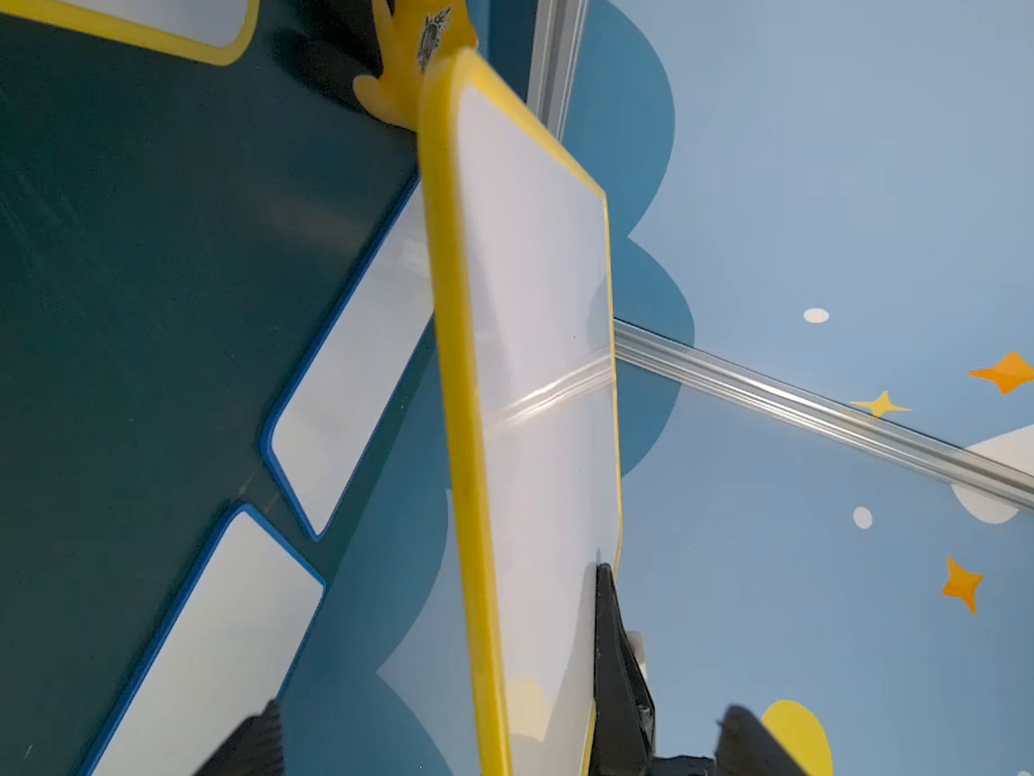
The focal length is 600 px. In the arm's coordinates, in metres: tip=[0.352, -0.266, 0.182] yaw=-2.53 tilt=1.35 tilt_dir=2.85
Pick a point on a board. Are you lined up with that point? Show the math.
Board: at (534, 353)
Where the gripper would land, going straight down: left of the image
Offset right in the image: about 0.063 m
Offset up in the image: about -0.039 m
Image right, in the arm's axes = (cos(yaw), sin(yaw)) = (cos(-2.53), sin(-2.53)) = (-0.819, -0.574)
Image up, in the arm's axes = (-sin(yaw), cos(yaw)) = (0.574, -0.819)
Move = offset right * image right + offset up * image up = 0.063 * (-0.819, -0.574) + (-0.039) * (0.574, -0.819) = (-0.074, -0.004) m
New position = tip + move = (0.352, -0.266) + (-0.074, -0.004) = (0.278, -0.270) m
Distance to move = sqrt((-0.074)^2 + (-0.004)^2) = 0.074 m
Lined up (within 0.02 m)? 0.074 >= 0.02, so no
